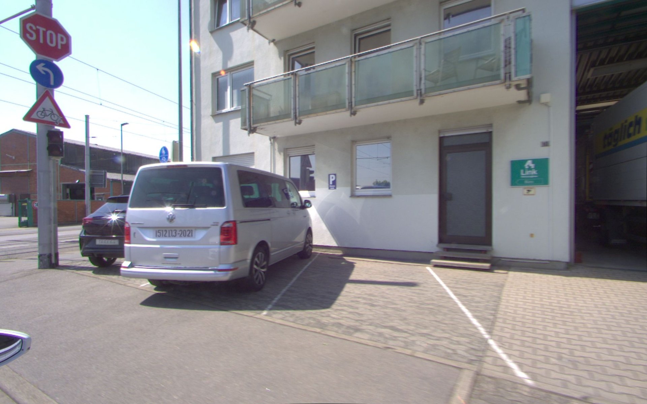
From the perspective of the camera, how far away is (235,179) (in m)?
4.72

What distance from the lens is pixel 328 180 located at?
8.95 meters

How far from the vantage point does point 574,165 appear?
252 inches

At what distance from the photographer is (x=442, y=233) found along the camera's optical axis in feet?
24.7

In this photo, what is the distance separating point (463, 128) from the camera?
282 inches

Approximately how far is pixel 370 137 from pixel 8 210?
43.7 metres

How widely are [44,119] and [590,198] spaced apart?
618 inches

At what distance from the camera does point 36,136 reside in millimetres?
34214

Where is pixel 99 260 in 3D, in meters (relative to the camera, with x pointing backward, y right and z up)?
(-7.06, -4.78, -1.07)

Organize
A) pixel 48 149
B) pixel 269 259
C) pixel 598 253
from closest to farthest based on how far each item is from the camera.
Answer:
pixel 269 259
pixel 598 253
pixel 48 149

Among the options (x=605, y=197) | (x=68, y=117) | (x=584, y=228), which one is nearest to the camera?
(x=68, y=117)

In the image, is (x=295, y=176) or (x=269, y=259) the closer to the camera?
(x=269, y=259)

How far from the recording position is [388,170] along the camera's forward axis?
8.45 metres

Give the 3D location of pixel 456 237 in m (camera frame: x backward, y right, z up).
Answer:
(-7.37, 2.95, -0.62)

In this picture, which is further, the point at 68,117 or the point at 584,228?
the point at 584,228

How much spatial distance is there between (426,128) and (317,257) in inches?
154

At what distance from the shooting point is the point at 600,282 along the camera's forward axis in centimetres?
538

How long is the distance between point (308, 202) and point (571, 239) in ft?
17.1

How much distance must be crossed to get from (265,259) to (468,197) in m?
4.63

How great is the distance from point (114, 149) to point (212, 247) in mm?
45276

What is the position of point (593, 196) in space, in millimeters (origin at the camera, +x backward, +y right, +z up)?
(-11263, 9190, 381)

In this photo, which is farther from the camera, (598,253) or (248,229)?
(598,253)

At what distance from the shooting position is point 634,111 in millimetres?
7356
